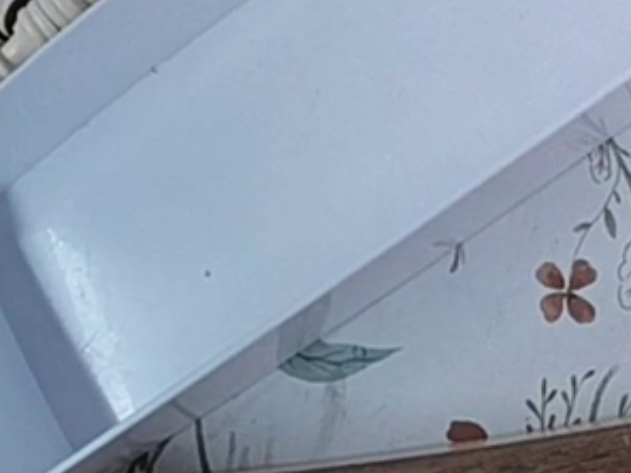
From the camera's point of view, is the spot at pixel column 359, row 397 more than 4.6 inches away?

yes

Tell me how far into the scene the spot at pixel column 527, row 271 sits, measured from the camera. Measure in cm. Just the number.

14.8

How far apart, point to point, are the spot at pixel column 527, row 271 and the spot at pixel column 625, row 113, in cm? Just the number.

3.8

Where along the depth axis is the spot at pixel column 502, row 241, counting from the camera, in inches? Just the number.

5.9

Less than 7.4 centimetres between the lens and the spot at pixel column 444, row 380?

no

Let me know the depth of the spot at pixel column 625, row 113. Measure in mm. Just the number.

137

